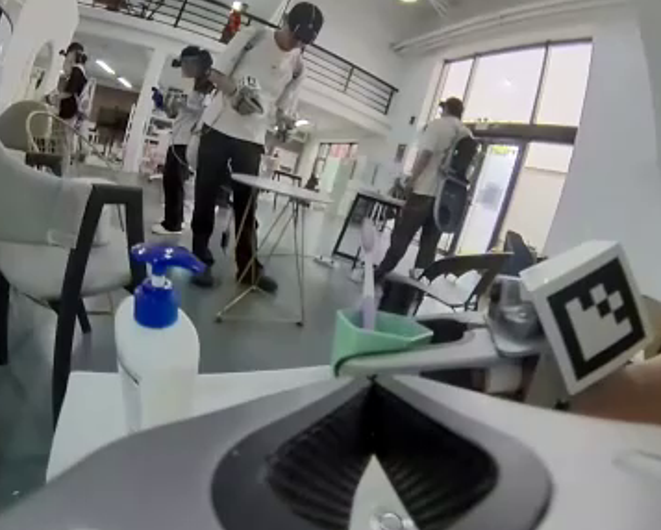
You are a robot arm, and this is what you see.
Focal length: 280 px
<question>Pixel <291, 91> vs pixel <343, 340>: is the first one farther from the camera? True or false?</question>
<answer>True</answer>
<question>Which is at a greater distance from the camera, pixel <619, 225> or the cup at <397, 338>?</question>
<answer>Pixel <619, 225></answer>
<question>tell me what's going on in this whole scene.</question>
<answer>a gripper is over a white table that has a pump bottle and a green holder on it. behind it, several people in caps or headgear are standing around a big white room with tall windows and an upper level with a railing. there are chairs and small tables around the room too.</answer>
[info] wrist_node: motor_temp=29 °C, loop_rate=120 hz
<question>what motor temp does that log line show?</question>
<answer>the log line shows a motor temp of 29 °c.</answer>
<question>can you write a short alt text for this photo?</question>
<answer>a gripper's view of a tabletop with a pump bottle and a green cup, with people standing in a bright, open room behind it.</answer>
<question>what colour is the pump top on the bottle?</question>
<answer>the pump top is blue.</answer>
